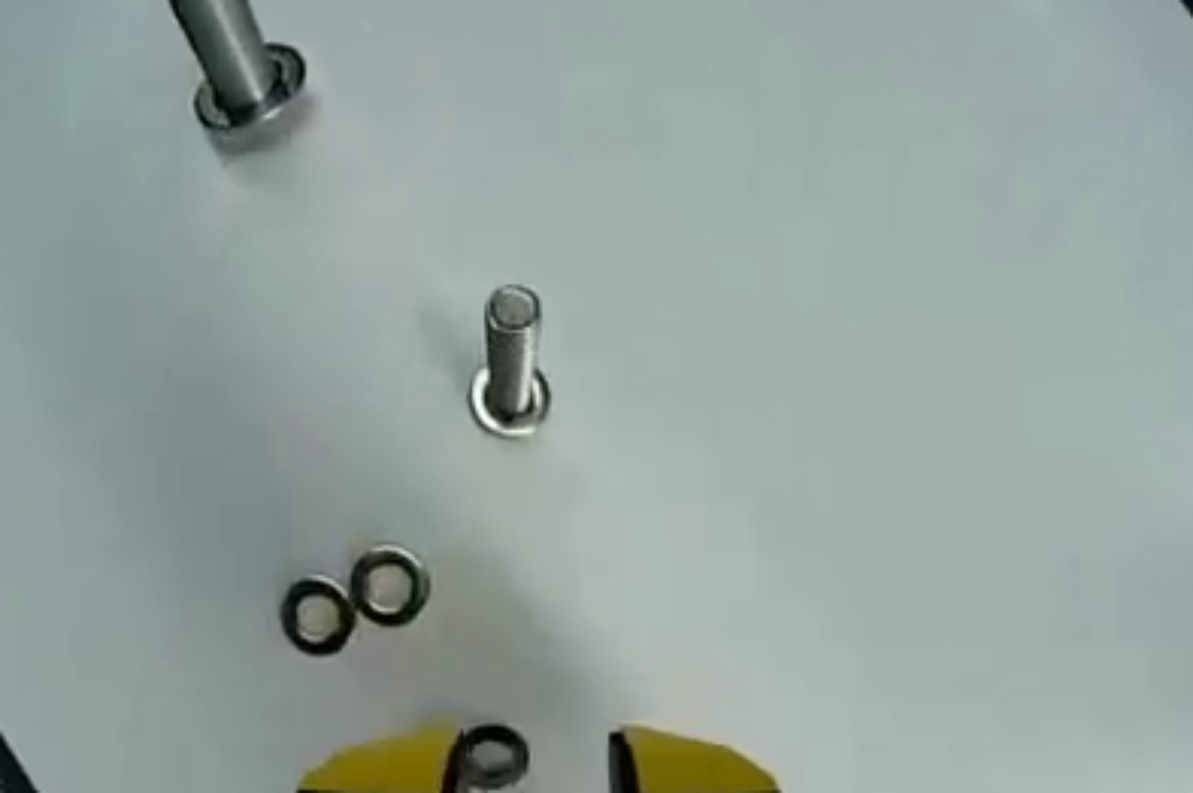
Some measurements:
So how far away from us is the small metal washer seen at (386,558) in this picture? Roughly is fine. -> 6 in.
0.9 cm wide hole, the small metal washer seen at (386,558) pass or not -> Nope
